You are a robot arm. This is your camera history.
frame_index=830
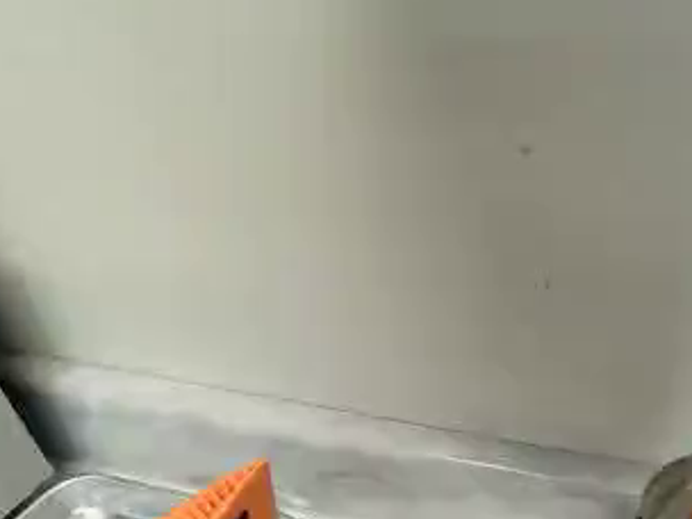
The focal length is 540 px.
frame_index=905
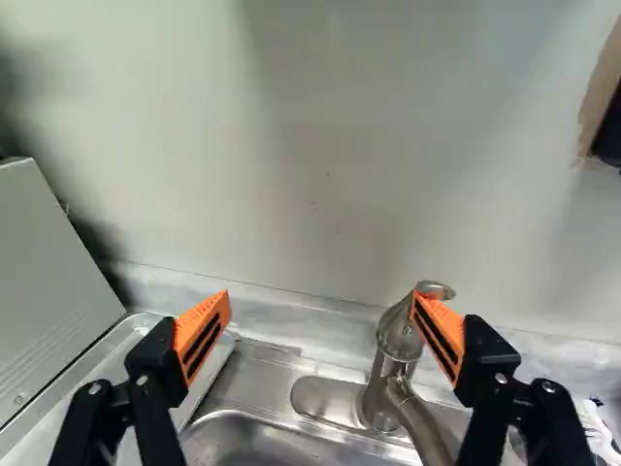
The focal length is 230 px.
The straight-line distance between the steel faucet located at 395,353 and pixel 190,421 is 11.9 inches.
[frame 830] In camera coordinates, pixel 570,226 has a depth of 10.9 inches.
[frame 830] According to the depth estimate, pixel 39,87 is 15.8 inches from the camera.
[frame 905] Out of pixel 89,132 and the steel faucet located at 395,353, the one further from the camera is pixel 89,132.
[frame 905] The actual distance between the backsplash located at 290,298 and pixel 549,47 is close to 16.0 inches.
